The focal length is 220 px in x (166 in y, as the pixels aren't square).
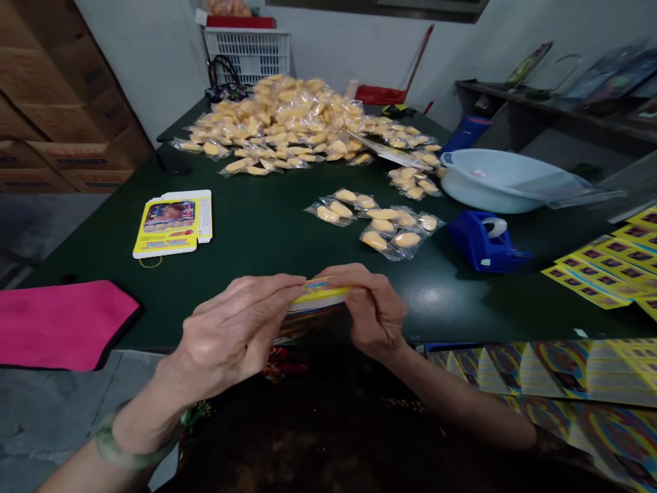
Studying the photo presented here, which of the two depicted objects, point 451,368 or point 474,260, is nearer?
point 474,260

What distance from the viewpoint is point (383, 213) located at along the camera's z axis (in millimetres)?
503

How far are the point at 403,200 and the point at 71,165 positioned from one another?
1969 millimetres

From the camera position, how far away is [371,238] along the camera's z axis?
0.439m

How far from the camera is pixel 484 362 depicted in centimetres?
81.3

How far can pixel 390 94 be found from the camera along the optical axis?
159.4 centimetres

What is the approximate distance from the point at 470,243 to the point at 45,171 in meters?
2.361

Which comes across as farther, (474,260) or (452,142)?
(452,142)

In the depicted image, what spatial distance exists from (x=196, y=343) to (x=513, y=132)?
249.1 centimetres

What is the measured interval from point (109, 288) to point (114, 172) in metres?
1.680

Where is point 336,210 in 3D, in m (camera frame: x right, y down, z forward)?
(0.014, -0.106, 0.487)

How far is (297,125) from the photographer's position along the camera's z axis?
73.7 centimetres

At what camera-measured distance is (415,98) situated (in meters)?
1.963

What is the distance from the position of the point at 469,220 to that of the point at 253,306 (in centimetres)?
48.6

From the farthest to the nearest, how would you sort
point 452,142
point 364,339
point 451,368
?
point 451,368 > point 452,142 > point 364,339

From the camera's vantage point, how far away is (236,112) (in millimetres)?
698

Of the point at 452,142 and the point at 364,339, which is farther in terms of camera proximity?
the point at 452,142

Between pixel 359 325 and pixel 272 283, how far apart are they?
86 millimetres

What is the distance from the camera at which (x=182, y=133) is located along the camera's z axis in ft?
2.210

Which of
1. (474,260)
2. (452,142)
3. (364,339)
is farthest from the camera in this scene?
(452,142)

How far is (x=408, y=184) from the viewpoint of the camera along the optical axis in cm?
62.5

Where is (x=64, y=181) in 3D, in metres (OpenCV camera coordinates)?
(-1.902, -0.623, 1.248)

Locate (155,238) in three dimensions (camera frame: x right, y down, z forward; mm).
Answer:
(-316, -19, 347)
